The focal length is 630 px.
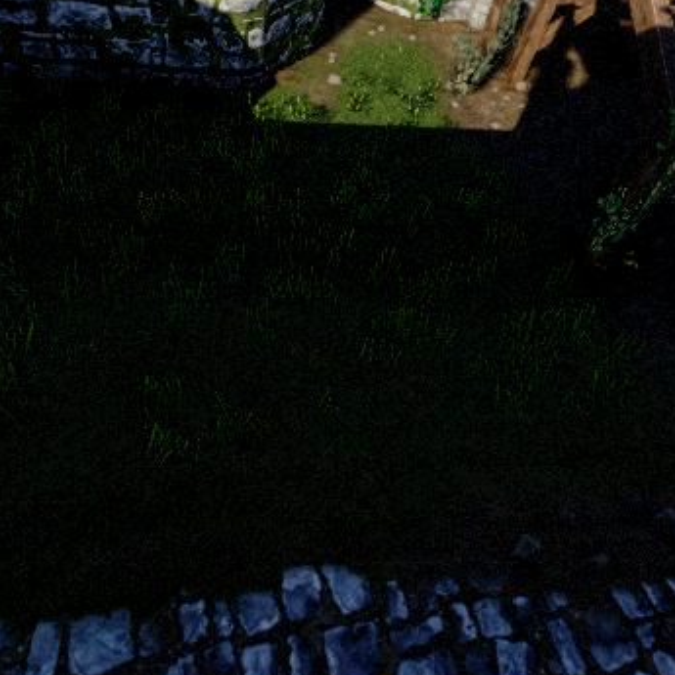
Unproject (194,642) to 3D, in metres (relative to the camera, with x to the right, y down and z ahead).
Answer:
(-0.95, 2.01, 4.33)

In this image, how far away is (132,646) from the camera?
14.1 ft

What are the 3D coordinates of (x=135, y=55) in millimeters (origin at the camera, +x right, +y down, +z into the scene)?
(-4024, -5683, 12173)

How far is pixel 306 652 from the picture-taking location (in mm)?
4339

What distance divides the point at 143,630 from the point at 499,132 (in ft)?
42.5

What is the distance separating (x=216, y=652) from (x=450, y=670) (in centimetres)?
157

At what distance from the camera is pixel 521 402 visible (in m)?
7.66

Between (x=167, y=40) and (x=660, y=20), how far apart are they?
30.6 feet

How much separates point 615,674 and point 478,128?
12.1 metres

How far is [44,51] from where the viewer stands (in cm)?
1174

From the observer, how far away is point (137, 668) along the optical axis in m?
4.21

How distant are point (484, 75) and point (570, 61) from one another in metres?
3.58

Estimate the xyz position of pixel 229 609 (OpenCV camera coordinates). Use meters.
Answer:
(-0.74, 1.85, 4.47)

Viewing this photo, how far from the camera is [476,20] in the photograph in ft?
55.4

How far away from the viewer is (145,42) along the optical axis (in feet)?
39.4

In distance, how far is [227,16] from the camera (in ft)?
39.1

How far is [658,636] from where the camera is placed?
15.2ft
